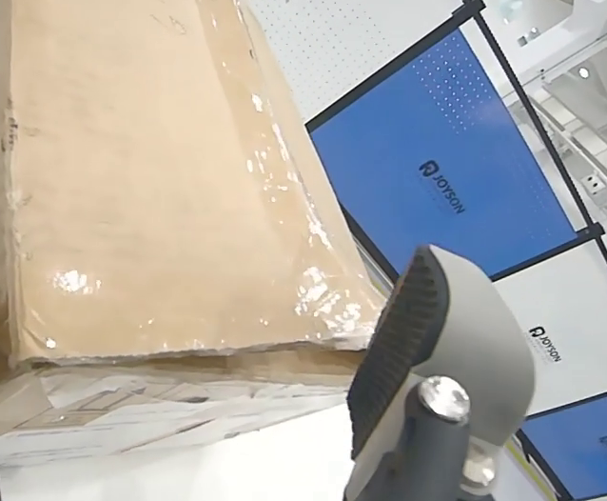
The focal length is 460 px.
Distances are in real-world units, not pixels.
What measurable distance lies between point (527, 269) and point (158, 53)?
338.0 centimetres

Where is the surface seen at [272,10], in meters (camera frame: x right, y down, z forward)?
(-0.146, -1.179, 2.264)

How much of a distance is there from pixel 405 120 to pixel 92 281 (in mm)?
2692

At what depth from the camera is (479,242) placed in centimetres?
316.4

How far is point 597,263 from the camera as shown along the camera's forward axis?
10.382 ft

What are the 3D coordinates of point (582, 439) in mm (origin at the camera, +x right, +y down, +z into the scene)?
(2169, 1500, 4137)

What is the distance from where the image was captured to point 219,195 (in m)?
0.175

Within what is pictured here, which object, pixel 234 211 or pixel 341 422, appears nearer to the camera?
pixel 234 211

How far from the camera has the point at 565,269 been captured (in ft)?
10.522

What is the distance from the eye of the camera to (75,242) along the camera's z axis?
12.6cm

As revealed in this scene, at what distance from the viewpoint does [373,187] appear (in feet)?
9.618

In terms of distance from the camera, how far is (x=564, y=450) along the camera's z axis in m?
4.240

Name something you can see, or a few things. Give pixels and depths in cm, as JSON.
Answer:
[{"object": "box", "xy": [130, 110], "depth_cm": 16.3}]

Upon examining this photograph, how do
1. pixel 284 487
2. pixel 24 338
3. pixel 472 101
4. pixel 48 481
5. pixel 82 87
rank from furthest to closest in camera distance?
pixel 472 101 > pixel 284 487 > pixel 48 481 > pixel 82 87 > pixel 24 338

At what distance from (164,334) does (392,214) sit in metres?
2.993

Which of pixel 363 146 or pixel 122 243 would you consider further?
pixel 363 146

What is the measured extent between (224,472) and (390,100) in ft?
8.126

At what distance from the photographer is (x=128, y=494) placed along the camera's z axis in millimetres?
278
